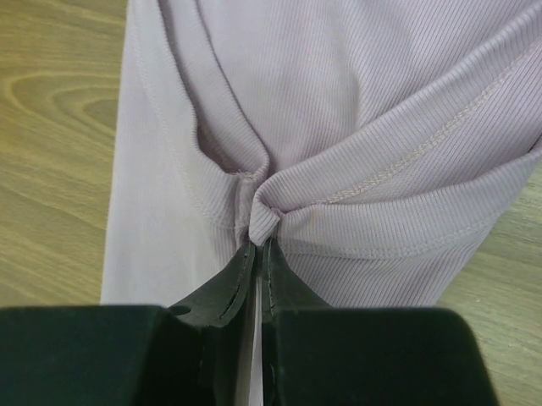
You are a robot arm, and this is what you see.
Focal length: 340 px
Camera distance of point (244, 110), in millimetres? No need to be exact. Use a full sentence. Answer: The camera is separated from point (244, 110) by 160 mm.
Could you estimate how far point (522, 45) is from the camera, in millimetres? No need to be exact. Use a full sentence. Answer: From where the picture was taken, point (522, 45) is about 123 mm away.
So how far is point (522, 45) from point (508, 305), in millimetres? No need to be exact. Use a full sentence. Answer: A string stretched from point (522, 45) to point (508, 305) would measure 103 mm.
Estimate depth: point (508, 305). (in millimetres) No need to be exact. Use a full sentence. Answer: Looking through the camera, point (508, 305) is about 138 mm away.
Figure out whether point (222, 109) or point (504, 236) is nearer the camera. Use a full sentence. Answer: Point (504, 236) and point (222, 109) differ in depth, and the closer of them is point (504, 236).
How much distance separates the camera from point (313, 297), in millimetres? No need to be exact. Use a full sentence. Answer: In this image, the depth of point (313, 297) is roughly 84 mm.
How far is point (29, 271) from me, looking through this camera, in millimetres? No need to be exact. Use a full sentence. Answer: The distance from the camera to point (29, 271) comes out to 218 mm.
